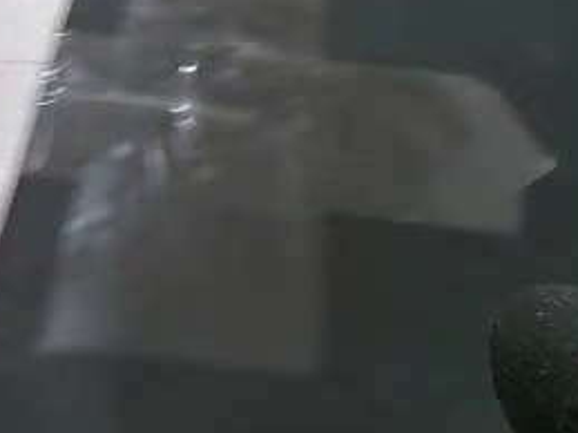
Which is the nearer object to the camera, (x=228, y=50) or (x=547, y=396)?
(x=547, y=396)

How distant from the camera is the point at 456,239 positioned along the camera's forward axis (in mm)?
260

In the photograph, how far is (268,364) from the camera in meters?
0.225

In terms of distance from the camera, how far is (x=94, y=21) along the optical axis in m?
0.298

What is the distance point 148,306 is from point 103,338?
0.015 m

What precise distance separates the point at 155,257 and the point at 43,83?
0.238 ft

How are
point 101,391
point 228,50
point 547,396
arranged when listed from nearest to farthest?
point 547,396, point 101,391, point 228,50

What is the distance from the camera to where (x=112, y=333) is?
0.739ft

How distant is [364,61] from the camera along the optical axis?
1.010ft

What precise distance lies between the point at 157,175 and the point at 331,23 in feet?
0.301

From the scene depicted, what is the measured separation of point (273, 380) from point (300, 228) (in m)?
0.051

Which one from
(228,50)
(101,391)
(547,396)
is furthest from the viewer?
(228,50)

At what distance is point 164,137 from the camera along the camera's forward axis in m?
0.273

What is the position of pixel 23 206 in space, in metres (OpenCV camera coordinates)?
(-0.073, -0.003, 0.250)

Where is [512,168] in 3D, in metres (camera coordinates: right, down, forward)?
(0.065, -0.014, 0.280)

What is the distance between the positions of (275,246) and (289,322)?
0.026 meters

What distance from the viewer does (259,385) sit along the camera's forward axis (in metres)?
0.221

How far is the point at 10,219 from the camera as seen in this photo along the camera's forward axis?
24.7 centimetres

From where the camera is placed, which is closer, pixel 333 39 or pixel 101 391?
pixel 101 391

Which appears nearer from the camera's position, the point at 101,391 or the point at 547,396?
the point at 547,396

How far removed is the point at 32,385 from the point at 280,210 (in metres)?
0.087

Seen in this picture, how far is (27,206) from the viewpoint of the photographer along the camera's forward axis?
0.822ft

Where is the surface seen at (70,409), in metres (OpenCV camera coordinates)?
(-0.050, 0.045, 0.210)
